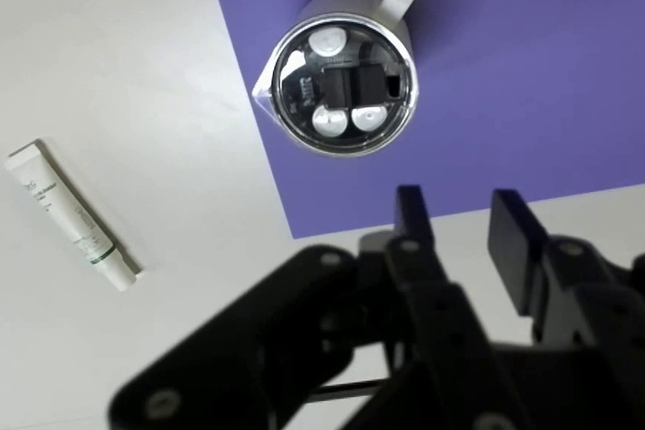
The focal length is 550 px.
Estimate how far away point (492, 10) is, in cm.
38.0
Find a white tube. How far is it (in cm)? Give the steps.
Position in the image: (25, 165)
Edges: (17, 152), (132, 283)
Span in pixels = √((132 - 17)² + (283 - 152)²) = 174 px
Actual span ≈ 14.2 cm
Depth = focal length × actual span / span in pixels = 550 × 14.2 / 174 = 44.9 cm
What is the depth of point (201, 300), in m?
0.506
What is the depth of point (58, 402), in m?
0.573
